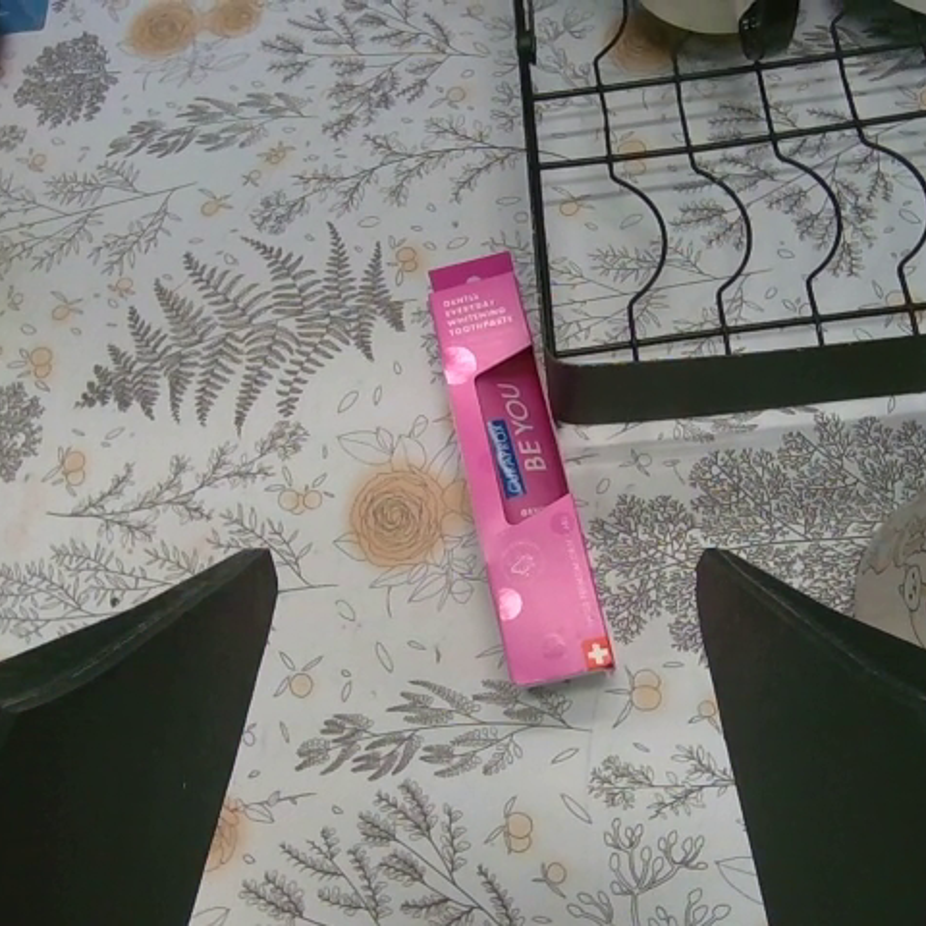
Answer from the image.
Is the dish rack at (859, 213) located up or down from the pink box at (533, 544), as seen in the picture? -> up
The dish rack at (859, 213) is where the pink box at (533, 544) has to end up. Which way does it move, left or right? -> right
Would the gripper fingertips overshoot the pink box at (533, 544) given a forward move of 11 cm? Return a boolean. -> true
